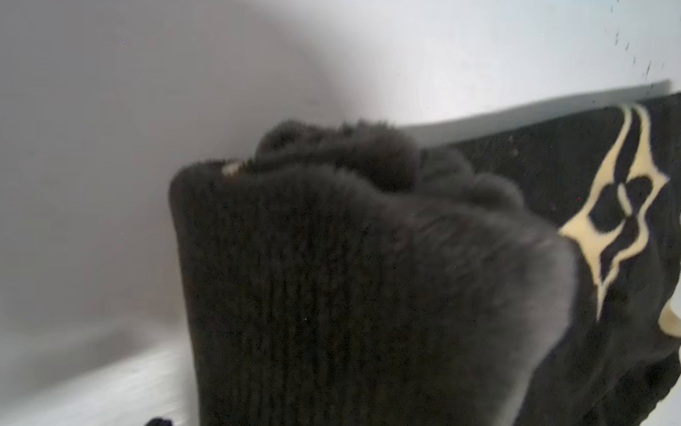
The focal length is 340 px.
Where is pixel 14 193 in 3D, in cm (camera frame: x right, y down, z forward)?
(-9.0, -0.5, 8.6)

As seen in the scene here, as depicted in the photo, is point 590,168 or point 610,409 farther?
point 610,409

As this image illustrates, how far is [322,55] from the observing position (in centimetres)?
13.6

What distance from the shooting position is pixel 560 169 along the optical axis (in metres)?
0.219

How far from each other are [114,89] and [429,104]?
0.130m

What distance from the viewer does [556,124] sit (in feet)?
0.711

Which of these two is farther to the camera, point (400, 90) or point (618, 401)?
point (618, 401)

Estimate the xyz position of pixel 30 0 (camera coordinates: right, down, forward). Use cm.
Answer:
(-8.3, -5.3, 8.7)

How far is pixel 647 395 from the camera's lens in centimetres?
32.8

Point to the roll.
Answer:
[351,311]

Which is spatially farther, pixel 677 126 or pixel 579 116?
pixel 677 126

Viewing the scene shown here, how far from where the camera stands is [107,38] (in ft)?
0.319

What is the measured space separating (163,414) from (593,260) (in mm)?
276

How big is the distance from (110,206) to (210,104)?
0.044 meters

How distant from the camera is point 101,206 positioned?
98 mm

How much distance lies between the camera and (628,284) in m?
0.281

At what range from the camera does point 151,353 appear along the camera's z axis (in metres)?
0.109

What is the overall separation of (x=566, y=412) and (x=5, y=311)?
1.055 ft
